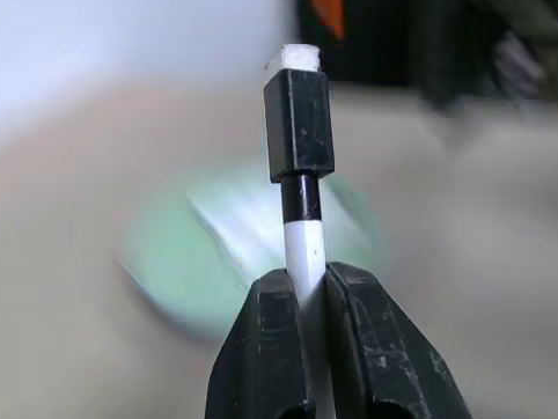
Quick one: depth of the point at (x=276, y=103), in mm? 104 mm
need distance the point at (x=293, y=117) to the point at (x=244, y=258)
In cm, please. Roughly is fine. 28 cm
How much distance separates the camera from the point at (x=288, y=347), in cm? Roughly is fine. 7 cm
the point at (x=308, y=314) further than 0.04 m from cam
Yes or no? yes
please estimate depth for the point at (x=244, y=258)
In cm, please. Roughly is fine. 37 cm
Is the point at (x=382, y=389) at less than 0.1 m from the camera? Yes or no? yes
